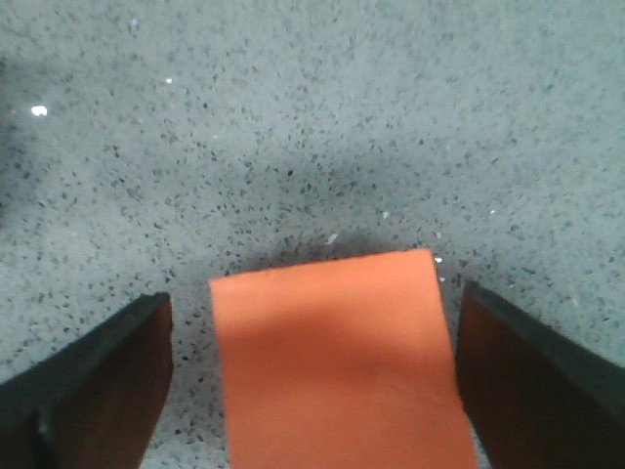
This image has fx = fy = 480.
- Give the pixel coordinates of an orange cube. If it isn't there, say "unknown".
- (337, 362)
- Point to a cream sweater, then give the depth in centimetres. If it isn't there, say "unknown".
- unknown
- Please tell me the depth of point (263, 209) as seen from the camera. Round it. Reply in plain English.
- Roughly 19cm.
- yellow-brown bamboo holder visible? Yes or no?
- No.
